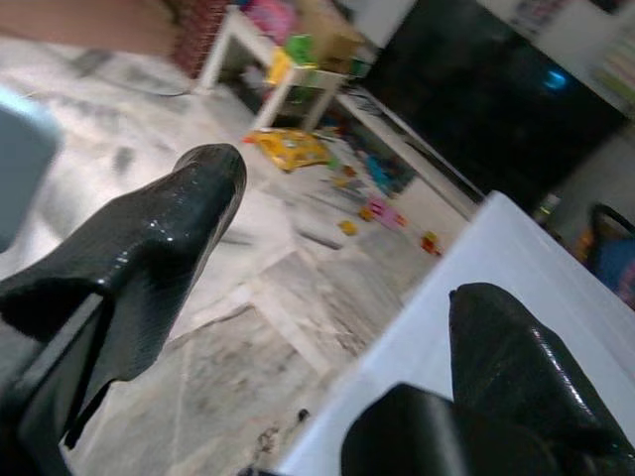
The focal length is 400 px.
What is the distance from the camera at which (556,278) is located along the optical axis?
590 millimetres

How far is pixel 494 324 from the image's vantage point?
0.083 metres

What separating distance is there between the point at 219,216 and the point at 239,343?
100.2 cm

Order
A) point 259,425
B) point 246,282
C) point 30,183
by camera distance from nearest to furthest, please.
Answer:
1. point 30,183
2. point 259,425
3. point 246,282

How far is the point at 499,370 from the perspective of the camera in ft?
0.254

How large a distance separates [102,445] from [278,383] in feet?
1.326

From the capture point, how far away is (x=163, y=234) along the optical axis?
2.37 inches

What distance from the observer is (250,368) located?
993mm

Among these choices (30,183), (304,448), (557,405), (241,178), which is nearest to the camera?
(557,405)

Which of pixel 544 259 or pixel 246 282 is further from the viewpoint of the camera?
pixel 246 282

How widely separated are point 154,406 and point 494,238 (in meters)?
0.726

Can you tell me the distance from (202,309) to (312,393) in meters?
0.356

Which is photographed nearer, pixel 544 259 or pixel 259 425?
pixel 544 259

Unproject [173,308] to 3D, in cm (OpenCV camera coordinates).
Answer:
(-2.5, 1.3, 7.1)

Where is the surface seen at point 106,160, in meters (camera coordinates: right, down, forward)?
(-0.600, -0.218, 1.150)

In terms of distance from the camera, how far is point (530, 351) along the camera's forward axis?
7.3 centimetres

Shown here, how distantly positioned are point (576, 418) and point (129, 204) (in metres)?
0.077

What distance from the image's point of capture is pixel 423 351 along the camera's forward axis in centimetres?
29.4

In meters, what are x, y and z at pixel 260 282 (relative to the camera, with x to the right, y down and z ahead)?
(-0.163, 0.138, 1.191)

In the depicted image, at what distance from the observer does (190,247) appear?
6.3 centimetres

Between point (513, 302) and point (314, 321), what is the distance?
45.11 inches

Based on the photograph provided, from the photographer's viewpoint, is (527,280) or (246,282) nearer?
(527,280)

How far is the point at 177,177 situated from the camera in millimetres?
72
